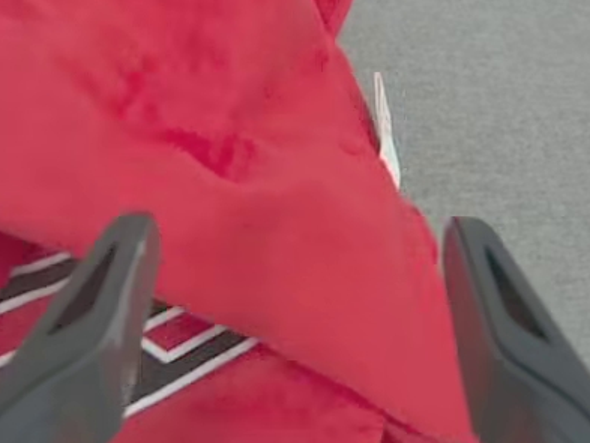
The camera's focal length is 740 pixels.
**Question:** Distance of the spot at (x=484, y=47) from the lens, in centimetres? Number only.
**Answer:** 34.6

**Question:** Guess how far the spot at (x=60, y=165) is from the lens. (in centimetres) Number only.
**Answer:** 15.0

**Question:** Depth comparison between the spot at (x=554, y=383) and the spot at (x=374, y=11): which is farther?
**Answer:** spot at (x=374, y=11)

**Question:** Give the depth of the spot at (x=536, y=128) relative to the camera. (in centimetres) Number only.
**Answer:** 33.0

